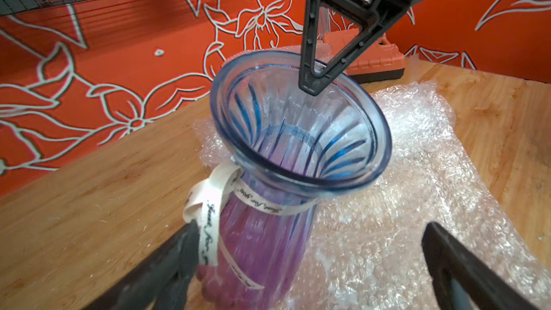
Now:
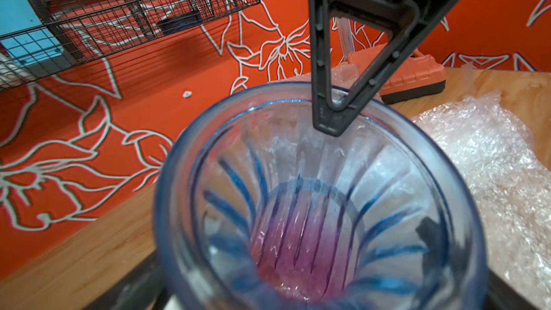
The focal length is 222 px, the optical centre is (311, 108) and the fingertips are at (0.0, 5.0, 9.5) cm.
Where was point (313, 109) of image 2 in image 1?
[300, 74]
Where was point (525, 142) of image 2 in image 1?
[449, 120]
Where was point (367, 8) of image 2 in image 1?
[346, 7]
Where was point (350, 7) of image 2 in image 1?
[334, 3]
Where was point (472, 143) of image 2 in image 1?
[411, 118]
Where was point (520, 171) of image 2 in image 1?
[441, 141]
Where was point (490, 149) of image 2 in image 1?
[423, 123]
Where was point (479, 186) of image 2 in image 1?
[411, 150]
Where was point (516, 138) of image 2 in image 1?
[442, 116]
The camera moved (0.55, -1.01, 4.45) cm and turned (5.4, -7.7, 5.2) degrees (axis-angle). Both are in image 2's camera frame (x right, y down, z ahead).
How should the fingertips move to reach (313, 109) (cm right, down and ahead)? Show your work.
In image 1: (300, 74)
Lens distortion: small, but non-square pixels can throw off triangulation
Depth ≈ 10.5 cm
Right of the camera = (x - centre x) * depth / focal length = (313 - 311) * 10.5 / 222 = 0.1 cm
Down from the camera = (y - centre y) * depth / focal length = (109 - 108) * 10.5 / 222 = 0.0 cm
Offset = (right, down, depth) - fingertips = (0.1, 0.0, 10.5) - (0.0, 5.0, 9.5) = (0.1, -5.0, 1.0) cm
Between the fingers? no
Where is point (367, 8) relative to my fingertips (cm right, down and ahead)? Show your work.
In image 1: (346, 7)
Lens distortion: small, but non-square pixels can throw off triangulation
Depth ≈ 9.5 cm
Right of the camera ≈ 2.4 cm
Down from the camera ≈ -4.0 cm
Offset = (right, down, depth) - fingertips = (2.4, -4.0, 9.5) - (0.0, 5.0, 9.5) = (2.4, -9.0, 0.0) cm
Between the fingers? no
